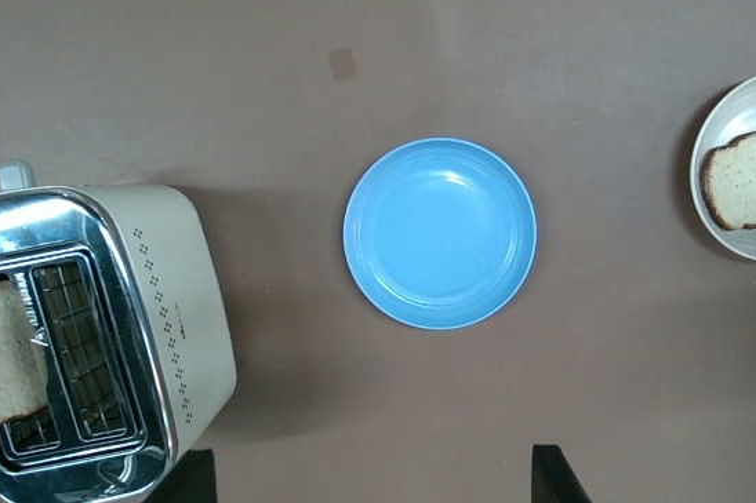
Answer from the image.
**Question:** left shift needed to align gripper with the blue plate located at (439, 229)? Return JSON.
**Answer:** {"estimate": false}

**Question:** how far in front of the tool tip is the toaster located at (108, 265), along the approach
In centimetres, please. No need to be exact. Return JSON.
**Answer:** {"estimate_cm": 23}

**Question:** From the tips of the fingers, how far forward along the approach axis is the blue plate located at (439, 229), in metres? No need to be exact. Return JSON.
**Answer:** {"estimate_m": 0.41}

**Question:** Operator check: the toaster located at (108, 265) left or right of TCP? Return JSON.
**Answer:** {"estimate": "left"}

